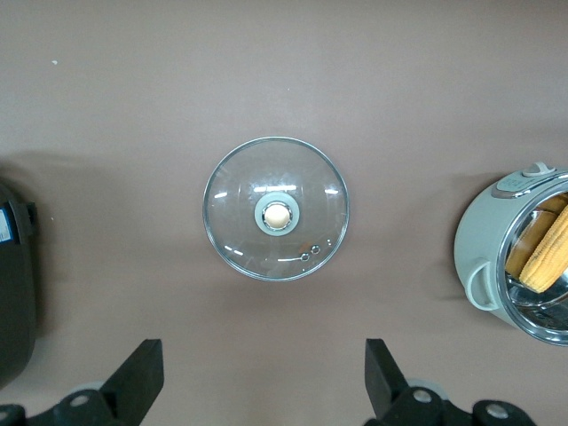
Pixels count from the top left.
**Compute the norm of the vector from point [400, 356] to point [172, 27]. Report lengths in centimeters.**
66.3 centimeters

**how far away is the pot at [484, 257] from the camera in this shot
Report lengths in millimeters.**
480 millimeters

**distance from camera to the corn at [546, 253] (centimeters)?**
49.4 centimeters

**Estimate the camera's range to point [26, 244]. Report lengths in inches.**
20.1 inches

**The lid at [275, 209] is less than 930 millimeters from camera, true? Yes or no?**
Yes

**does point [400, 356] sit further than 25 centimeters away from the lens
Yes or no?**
Yes

